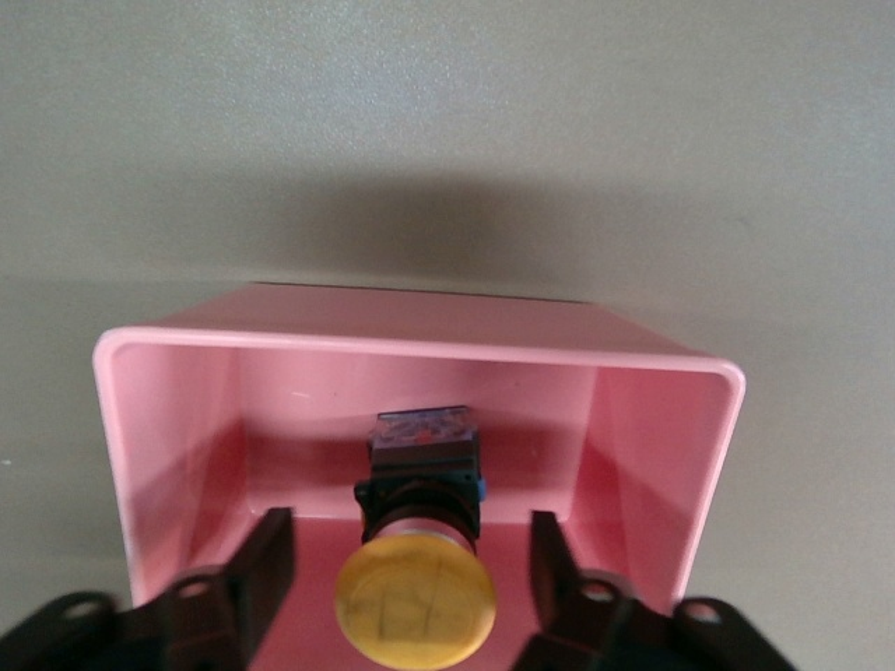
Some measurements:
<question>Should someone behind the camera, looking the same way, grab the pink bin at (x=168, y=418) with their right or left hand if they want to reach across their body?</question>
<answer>right</answer>
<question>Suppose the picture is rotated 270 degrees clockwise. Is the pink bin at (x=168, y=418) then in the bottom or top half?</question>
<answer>bottom</answer>
